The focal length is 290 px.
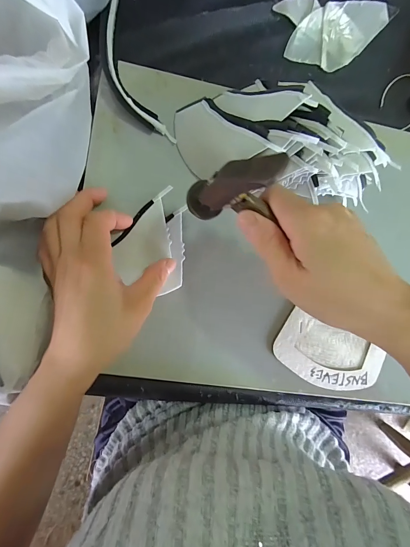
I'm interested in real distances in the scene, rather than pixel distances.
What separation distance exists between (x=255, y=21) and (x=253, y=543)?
429mm

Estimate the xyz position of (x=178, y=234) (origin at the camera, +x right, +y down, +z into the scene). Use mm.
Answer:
(-26, -37, 275)

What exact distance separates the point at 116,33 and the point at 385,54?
0.288 meters

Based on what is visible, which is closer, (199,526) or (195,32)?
(199,526)

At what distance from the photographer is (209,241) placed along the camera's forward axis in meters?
0.279

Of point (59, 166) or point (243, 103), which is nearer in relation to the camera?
point (59, 166)

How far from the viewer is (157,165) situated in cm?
27.1

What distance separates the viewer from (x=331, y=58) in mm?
309

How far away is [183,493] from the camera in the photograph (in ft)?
0.551

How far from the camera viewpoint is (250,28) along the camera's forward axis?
0.977 ft

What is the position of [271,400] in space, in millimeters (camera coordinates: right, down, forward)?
(71, 135, 314)

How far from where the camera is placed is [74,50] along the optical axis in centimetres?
17.1

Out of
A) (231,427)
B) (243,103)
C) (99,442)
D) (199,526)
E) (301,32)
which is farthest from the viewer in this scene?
(99,442)

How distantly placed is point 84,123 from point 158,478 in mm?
253

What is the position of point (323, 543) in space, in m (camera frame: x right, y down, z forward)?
(0.062, 0.143, 0.158)

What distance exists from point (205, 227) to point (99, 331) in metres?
0.133

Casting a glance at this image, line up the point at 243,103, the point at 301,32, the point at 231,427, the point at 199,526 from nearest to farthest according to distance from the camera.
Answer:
the point at 199,526
the point at 243,103
the point at 231,427
the point at 301,32

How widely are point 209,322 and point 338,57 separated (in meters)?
0.315

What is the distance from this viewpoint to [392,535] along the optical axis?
0.533 feet

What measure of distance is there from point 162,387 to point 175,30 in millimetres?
359

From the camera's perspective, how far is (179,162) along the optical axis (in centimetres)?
27.2

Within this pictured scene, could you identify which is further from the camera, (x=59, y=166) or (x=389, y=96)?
(x=389, y=96)

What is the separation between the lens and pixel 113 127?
0.263 metres
